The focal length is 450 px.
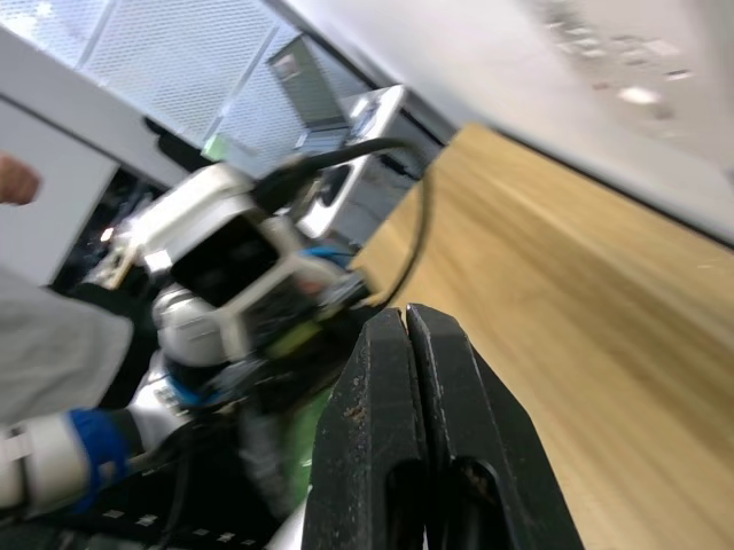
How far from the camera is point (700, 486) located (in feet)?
0.897

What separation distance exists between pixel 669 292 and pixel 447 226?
28.9 centimetres

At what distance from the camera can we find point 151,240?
18.0 centimetres

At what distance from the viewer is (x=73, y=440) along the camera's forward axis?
0.320m

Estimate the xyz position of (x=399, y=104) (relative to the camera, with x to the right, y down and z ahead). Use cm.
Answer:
(6.6, -36.6, 98.1)

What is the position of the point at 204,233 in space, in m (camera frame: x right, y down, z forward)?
(-0.063, -0.015, 0.170)

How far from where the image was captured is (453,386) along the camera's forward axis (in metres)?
0.068

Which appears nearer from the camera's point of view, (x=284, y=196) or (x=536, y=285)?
(x=284, y=196)

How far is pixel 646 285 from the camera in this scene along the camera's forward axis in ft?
1.164

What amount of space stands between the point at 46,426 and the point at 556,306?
42.3 centimetres

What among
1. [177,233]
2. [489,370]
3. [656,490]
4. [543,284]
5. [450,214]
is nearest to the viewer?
[489,370]

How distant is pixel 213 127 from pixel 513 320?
1.294 meters

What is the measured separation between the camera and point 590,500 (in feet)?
1.023

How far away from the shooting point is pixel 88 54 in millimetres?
1257

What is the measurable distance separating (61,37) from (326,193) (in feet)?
2.962

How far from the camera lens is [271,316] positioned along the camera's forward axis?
0.640 ft

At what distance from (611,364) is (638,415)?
0.140 feet

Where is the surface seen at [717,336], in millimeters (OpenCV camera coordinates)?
(238, 45, 302)

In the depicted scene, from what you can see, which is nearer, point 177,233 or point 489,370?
point 489,370

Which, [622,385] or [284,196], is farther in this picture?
[622,385]

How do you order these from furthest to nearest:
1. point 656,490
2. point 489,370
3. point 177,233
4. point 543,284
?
point 543,284 → point 656,490 → point 177,233 → point 489,370

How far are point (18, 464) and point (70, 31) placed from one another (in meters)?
1.356

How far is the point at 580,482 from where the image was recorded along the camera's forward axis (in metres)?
0.321
